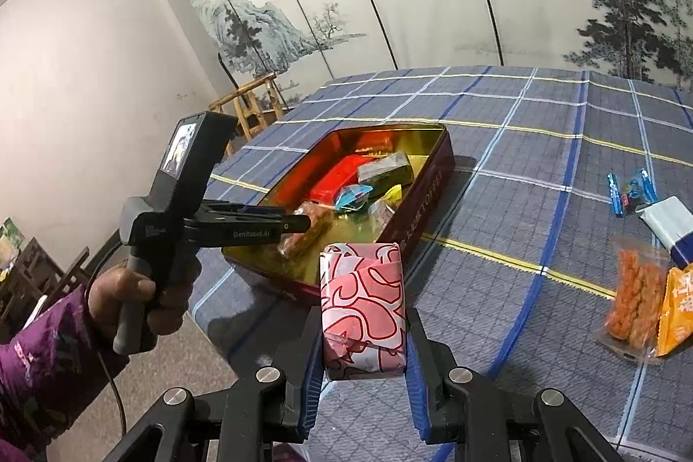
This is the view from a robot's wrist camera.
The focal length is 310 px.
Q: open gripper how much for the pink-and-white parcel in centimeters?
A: 2.9 cm
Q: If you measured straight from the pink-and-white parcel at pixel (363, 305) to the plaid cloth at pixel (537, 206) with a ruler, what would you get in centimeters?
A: 23.4 cm
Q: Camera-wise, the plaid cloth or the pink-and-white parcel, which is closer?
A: the pink-and-white parcel
